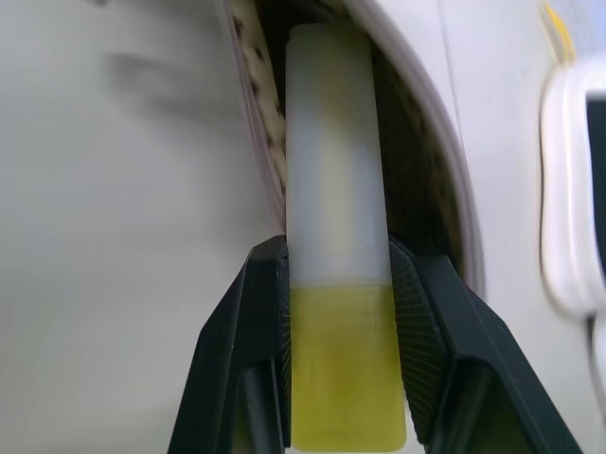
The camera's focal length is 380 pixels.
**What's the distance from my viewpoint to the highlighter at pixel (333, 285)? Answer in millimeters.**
84 mm

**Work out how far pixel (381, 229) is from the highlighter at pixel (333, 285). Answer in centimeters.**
1.8 cm

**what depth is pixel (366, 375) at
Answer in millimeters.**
80 mm

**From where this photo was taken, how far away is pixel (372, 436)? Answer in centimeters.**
8.0 cm

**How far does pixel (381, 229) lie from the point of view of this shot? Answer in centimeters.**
9.0 cm

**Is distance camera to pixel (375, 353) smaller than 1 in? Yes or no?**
no

